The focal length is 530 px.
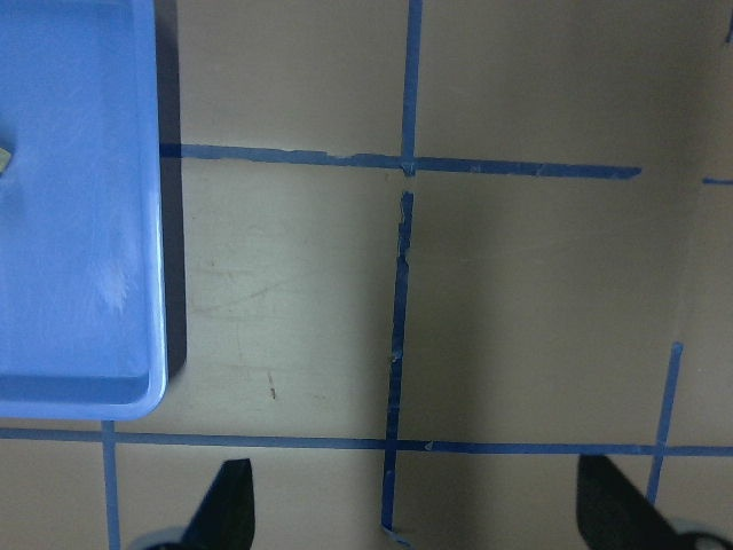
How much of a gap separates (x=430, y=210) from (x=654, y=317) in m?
0.212

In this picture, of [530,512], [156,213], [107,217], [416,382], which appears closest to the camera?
[156,213]

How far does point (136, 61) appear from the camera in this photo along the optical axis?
1.177ft

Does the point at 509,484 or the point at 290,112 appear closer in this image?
the point at 290,112

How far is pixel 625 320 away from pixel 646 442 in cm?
11.8

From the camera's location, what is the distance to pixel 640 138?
1.358ft

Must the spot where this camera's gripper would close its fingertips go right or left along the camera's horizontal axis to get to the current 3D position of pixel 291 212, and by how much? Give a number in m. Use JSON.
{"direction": "left", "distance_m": 0.073}

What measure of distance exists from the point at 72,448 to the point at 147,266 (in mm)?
187

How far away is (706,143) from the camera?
0.417 meters

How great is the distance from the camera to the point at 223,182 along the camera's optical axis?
16.03 inches

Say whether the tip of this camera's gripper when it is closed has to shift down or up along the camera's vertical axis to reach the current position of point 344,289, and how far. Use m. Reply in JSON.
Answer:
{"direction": "up", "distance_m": 0.048}

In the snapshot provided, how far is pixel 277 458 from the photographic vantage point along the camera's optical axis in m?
0.458

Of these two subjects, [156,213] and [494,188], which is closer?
[156,213]

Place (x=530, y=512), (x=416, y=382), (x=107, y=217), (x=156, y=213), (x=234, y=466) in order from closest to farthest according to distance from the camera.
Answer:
(x=234, y=466), (x=156, y=213), (x=107, y=217), (x=416, y=382), (x=530, y=512)

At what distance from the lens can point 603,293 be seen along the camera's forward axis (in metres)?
0.439

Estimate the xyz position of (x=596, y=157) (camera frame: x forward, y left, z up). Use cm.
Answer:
(41.6, -17.7, 9.4)

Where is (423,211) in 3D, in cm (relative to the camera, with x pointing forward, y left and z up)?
(41.9, -4.2, 5.2)

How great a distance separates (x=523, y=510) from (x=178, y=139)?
0.431 meters

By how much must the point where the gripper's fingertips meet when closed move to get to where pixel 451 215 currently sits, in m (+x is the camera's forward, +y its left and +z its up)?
(0.260, -0.053, 0.106)

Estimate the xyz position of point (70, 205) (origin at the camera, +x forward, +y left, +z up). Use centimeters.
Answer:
(40.4, 22.8, 5.4)

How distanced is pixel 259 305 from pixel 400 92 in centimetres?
19.9

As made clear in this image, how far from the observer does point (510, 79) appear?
400 millimetres

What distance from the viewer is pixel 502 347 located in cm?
44.6

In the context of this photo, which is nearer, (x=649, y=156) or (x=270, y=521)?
(x=649, y=156)

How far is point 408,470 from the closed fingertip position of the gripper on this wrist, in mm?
327

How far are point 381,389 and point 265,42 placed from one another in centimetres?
28.6

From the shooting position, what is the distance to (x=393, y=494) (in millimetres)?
470
